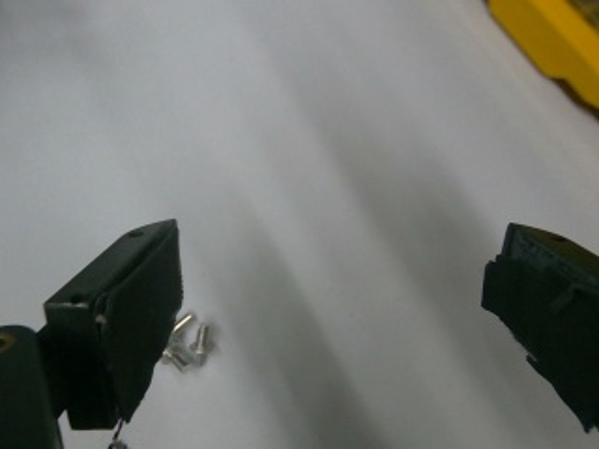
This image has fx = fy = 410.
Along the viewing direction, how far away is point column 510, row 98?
21 cm
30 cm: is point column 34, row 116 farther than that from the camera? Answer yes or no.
No
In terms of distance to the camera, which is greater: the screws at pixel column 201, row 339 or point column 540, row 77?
Point column 540, row 77
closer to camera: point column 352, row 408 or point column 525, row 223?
Point column 352, row 408
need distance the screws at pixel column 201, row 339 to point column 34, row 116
13 cm
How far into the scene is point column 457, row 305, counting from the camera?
17 cm
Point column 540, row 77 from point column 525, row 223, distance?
9 cm
